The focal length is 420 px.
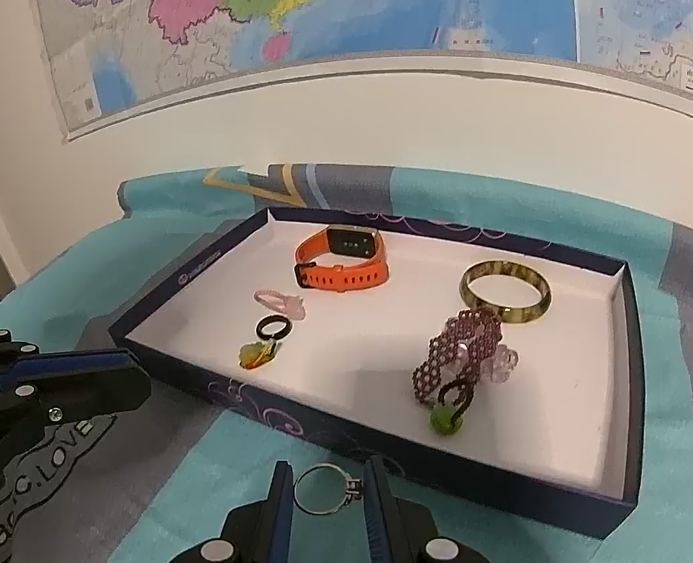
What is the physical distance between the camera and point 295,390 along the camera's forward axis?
21.3 centimetres

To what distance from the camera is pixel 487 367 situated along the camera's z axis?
192mm

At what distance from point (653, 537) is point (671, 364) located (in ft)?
0.390

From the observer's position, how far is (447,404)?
0.182m

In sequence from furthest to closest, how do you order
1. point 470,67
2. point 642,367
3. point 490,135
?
point 490,135 → point 470,67 → point 642,367

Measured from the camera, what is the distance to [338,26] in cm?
33.6

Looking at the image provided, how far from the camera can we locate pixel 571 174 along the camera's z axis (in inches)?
12.05

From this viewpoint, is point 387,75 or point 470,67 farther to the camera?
point 387,75

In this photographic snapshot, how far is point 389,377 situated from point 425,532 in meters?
0.135

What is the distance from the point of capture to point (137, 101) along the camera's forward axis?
1.624 feet

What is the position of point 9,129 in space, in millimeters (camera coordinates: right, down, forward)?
(-791, -431, 713)

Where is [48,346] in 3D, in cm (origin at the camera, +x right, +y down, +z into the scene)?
(-25.5, 4.2, 28.5)

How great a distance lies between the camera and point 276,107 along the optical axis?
413 millimetres

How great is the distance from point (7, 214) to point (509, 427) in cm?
140.4

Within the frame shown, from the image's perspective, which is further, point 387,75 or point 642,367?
point 387,75

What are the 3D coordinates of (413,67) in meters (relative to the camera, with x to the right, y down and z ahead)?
(0.059, -0.192, 0.329)

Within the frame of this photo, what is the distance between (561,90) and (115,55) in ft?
1.809

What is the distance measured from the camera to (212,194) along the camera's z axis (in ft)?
1.586

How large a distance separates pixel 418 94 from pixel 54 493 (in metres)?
0.401

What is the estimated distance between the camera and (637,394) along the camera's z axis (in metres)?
0.151

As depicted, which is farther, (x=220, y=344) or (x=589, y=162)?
(x=589, y=162)

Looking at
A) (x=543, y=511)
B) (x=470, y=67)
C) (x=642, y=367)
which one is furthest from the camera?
(x=470, y=67)

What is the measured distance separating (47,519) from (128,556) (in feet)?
0.209
